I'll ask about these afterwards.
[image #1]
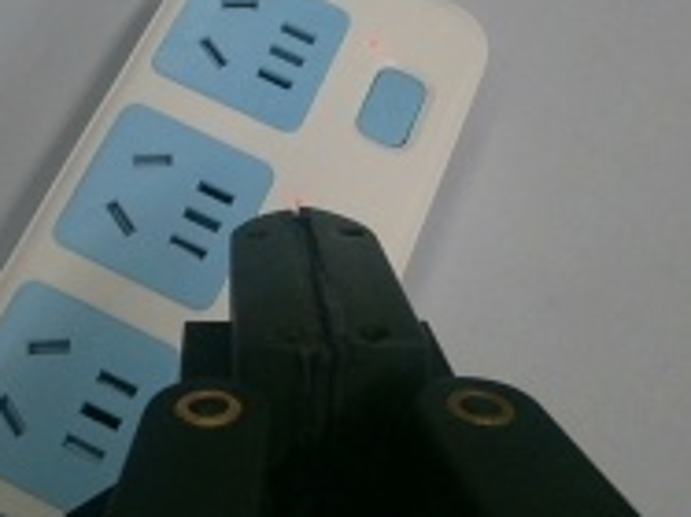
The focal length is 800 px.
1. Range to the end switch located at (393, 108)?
About 17.3 centimeters
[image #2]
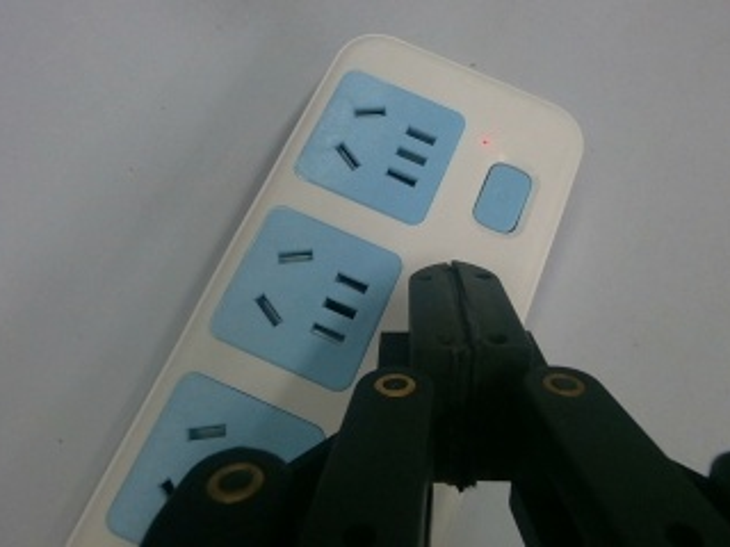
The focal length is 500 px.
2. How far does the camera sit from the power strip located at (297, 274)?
About 11.5 centimeters
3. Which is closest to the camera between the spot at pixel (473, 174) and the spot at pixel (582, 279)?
The spot at pixel (473, 174)
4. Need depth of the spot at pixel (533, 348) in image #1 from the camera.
About 19.4 centimeters
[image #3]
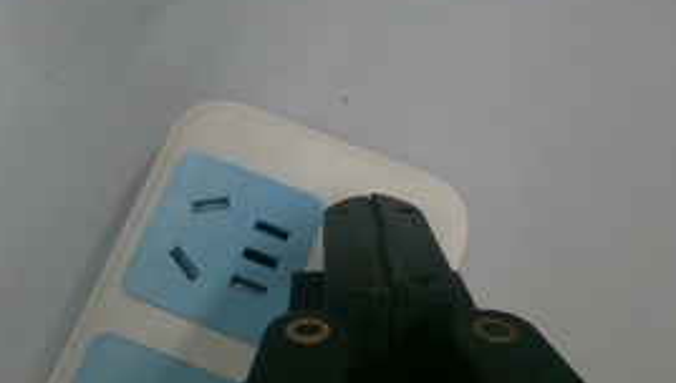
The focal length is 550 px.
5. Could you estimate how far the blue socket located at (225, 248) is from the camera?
About 11.4 centimeters
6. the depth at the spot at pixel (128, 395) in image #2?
About 13.5 centimeters
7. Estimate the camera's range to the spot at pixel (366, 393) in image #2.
About 6.9 centimeters
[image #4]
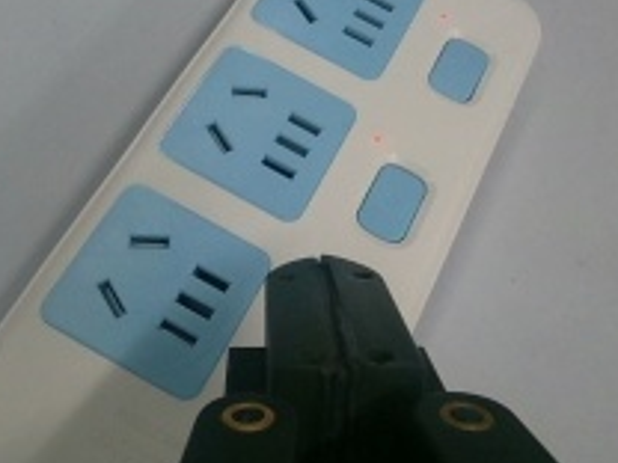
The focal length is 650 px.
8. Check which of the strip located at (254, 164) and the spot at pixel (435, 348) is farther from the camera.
The spot at pixel (435, 348)
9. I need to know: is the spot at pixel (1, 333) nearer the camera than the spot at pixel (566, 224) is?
Yes
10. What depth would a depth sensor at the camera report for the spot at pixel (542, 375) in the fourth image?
About 16.3 centimeters
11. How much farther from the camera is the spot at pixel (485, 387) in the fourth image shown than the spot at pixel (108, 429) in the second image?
2.5 centimeters
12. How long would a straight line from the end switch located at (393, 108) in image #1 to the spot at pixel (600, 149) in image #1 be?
About 6.9 centimeters
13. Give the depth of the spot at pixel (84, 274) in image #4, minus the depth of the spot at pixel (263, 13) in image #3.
-4.4 centimeters
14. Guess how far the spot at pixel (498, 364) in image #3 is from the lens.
About 6.3 centimeters
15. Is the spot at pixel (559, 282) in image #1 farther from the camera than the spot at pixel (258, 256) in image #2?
Yes
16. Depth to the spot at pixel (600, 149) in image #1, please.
About 21.5 centimeters
